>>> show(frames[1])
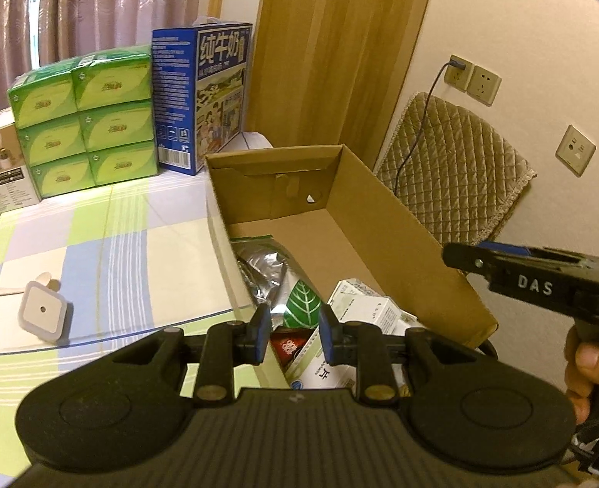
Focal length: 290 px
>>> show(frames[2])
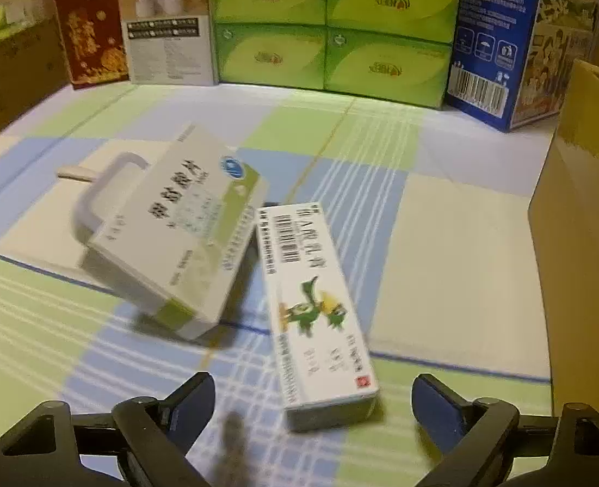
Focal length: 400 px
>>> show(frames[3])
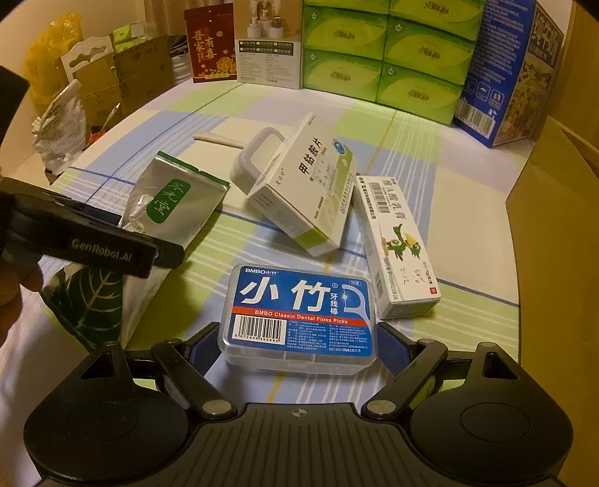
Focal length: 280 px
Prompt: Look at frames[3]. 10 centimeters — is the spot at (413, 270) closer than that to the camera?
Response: No.

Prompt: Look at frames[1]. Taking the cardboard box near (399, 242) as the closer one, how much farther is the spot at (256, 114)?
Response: 28.9 centimeters.

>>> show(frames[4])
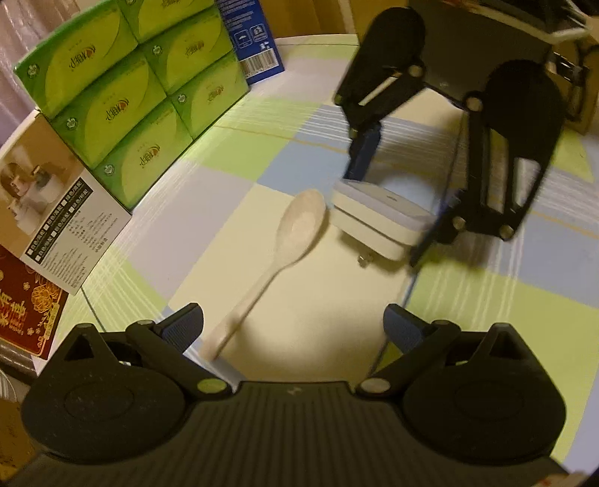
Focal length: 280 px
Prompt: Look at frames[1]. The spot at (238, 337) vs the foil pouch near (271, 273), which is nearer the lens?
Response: The spot at (238, 337).

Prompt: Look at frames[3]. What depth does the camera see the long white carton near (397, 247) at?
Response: 19.1 centimeters.

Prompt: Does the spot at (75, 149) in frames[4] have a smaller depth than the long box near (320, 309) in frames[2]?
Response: No.

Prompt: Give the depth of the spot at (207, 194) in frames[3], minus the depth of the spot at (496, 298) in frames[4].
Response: 7.1 centimeters.

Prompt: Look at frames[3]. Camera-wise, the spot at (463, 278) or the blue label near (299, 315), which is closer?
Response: The blue label near (299, 315).

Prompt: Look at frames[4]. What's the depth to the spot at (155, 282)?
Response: 23.9 centimeters.

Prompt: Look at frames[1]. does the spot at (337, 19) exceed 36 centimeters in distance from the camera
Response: Yes.

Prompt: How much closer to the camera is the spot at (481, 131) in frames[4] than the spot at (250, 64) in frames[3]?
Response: 30.7 centimeters.

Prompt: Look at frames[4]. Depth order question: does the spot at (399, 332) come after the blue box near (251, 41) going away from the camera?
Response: No.

